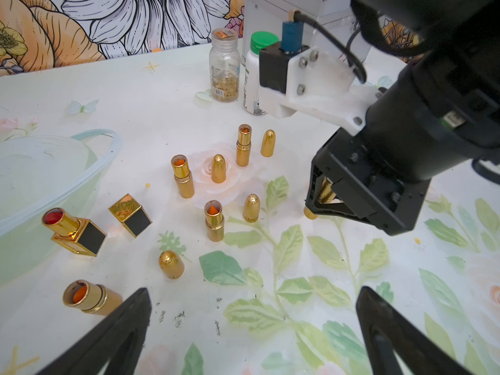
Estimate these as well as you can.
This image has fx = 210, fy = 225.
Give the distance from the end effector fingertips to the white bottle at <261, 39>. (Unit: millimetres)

It's 307 mm.

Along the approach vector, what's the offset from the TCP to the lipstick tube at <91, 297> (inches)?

Roughly 1.6 in.

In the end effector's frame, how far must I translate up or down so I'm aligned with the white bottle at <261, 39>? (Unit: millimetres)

For the arm to point straight at the white bottle at <261, 39>, its up/down shift in the gripper's own frame is 120 mm up.

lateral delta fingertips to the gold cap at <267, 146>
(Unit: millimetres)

Should be 17 mm right.

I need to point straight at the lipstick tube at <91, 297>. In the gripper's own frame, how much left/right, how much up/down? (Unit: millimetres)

It's 123 mm left and 55 mm down in the gripper's frame.

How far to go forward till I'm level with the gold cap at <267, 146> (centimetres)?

23.3 cm along the approach axis.

